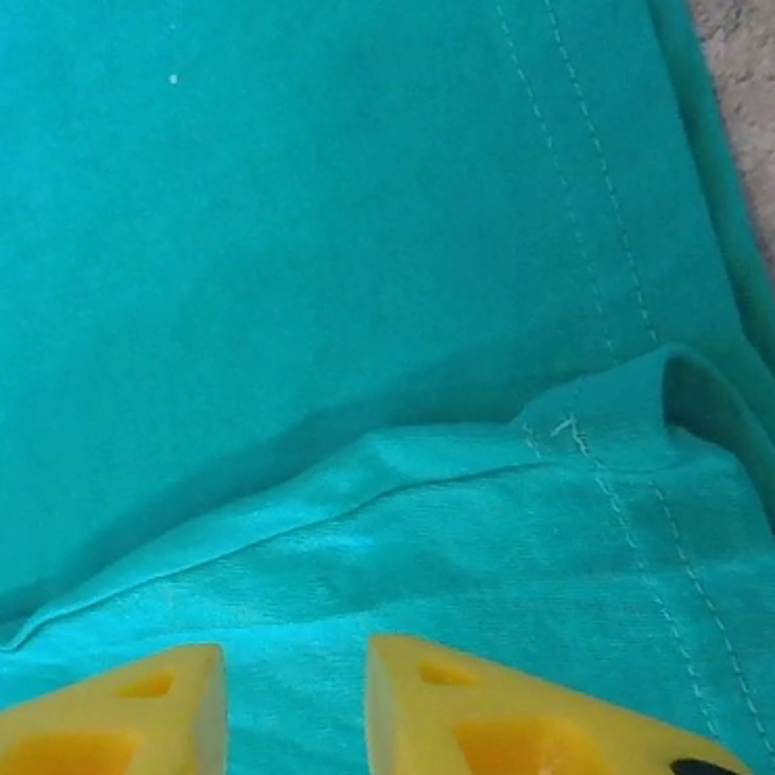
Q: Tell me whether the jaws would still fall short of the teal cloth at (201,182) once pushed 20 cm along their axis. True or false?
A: false
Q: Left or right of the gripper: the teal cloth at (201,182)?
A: left
